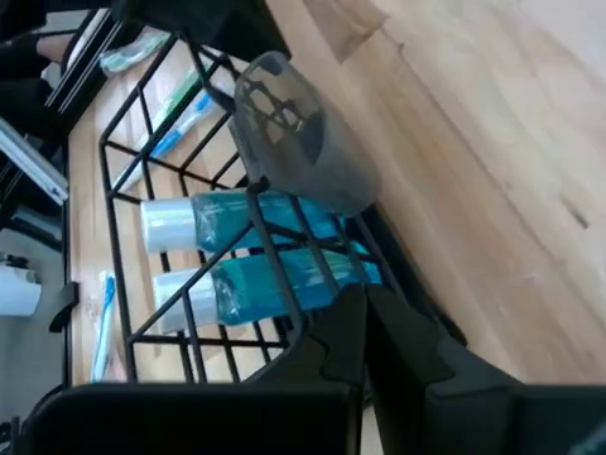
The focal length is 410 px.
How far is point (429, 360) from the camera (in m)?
0.065
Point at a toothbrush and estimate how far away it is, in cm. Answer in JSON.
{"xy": [104, 336], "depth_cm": 32.2}
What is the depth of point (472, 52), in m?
0.201
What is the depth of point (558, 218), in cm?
16.0
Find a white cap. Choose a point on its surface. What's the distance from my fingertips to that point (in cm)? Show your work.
Where the fingertips would meet: at (365, 299), depth ≈ 10.9 cm
White cap: at (168, 216), depth ≈ 16.3 cm
Forward = object depth − fingertip depth = 16.3 − 10.9 = 5.4 cm
Right of the fingertips ≈ -7.3 cm
Down from the fingertips ≈ -2.3 cm
Total distance = √(forward² + right² + down²) = √(5.4² + (-7.3)² + (-2.3)²) = 9.4 cm
